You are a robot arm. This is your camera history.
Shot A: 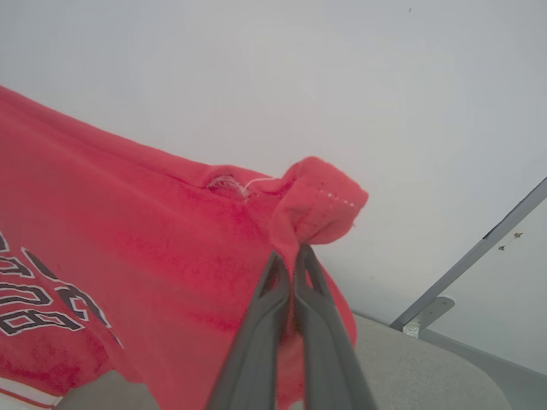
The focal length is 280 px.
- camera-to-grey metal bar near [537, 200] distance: 400 mm
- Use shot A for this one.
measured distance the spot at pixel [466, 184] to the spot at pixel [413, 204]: 77 mm
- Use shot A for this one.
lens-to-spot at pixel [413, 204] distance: 424 mm
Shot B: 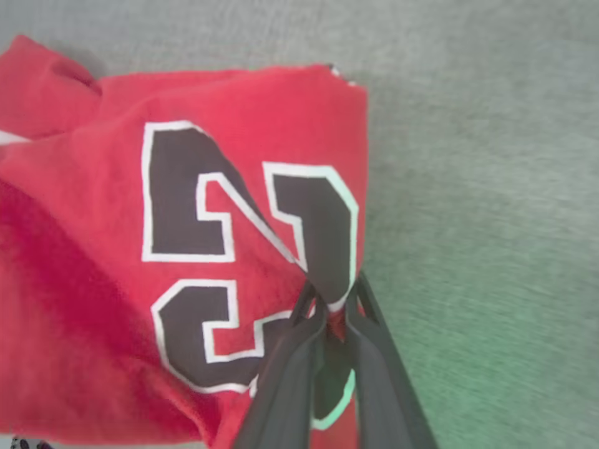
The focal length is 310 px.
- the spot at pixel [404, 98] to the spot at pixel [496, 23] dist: 42 mm
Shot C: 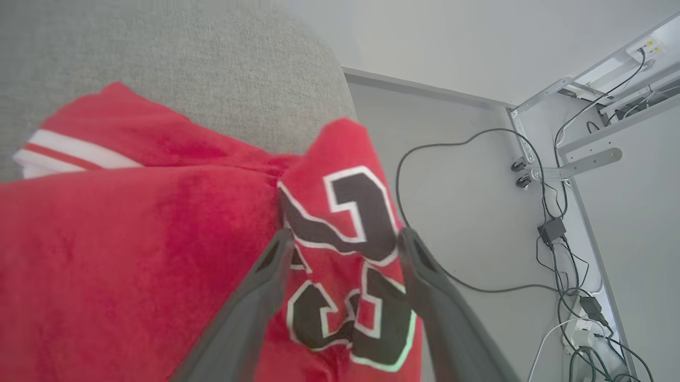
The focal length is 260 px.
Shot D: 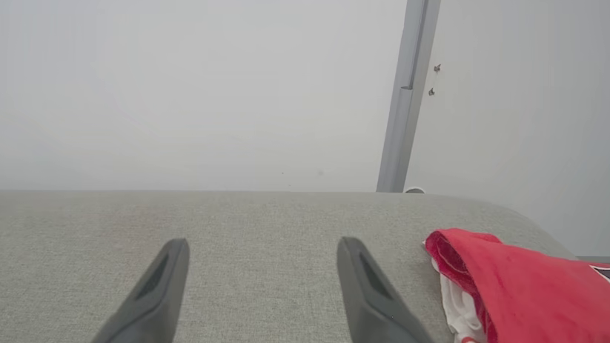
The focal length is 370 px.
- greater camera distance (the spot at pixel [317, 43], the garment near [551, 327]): the spot at pixel [317, 43]
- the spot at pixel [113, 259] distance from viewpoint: 302 mm
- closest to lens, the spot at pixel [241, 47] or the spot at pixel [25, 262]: the spot at pixel [25, 262]
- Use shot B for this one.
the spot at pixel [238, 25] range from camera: 135 mm
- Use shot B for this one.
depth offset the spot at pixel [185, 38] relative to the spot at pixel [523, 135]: 45 mm
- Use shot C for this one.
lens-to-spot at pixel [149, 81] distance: 191 mm
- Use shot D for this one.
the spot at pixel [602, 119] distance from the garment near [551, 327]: 664 mm
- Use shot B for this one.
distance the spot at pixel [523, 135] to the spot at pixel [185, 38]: 147 mm
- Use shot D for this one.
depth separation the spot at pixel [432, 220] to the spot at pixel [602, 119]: 297 mm
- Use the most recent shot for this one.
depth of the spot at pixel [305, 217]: 406 mm
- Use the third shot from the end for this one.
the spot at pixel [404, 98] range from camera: 111 mm
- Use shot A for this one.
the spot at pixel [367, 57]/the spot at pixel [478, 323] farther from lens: the spot at pixel [478, 323]
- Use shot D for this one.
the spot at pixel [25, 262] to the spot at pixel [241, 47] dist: 408 mm
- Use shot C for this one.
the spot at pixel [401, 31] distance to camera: 559 mm
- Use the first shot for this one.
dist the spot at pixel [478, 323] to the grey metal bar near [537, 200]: 364 mm
